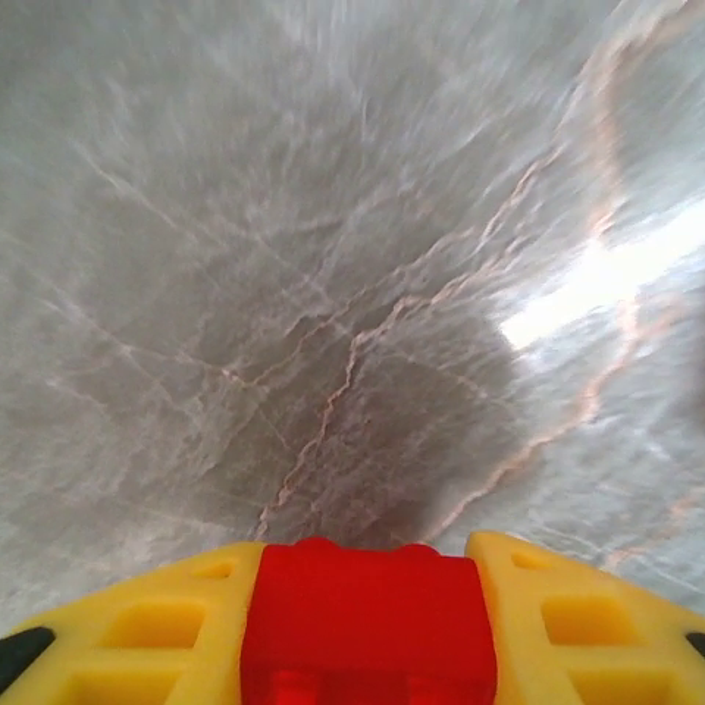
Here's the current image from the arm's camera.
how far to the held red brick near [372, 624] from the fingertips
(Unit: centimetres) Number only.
3.0
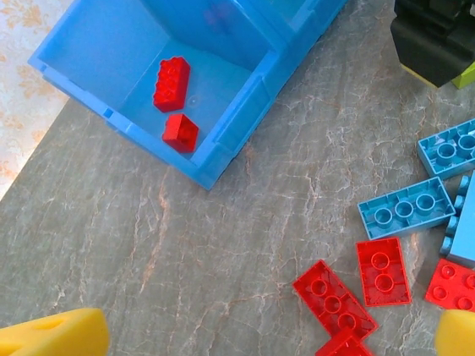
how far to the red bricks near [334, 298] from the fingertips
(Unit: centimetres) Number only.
17.4
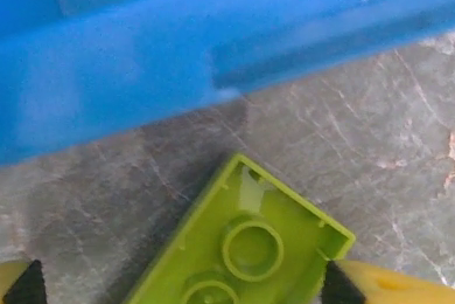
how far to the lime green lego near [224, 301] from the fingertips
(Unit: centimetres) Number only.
1.5
